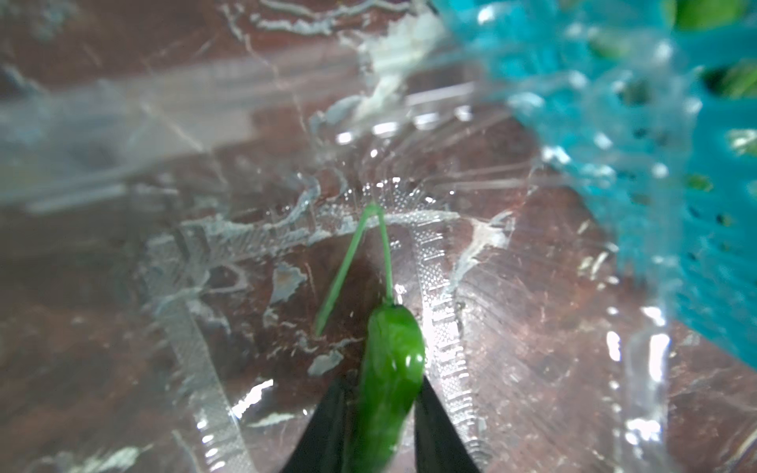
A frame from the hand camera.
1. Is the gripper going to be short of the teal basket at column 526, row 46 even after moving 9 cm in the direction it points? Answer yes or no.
No.
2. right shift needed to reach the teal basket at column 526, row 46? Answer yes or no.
Yes.
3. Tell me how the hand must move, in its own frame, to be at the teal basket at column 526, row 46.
5.0 cm to the right; 10.1 cm up; 4.3 cm forward.
